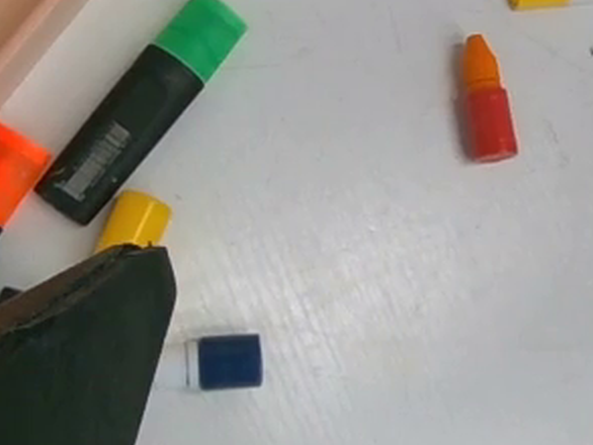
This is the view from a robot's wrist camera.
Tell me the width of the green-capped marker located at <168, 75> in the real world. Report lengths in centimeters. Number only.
2.6

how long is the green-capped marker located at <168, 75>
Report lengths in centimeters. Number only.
10.4

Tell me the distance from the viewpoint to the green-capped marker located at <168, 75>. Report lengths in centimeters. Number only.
34.4

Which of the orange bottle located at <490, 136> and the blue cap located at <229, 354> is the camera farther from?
orange bottle

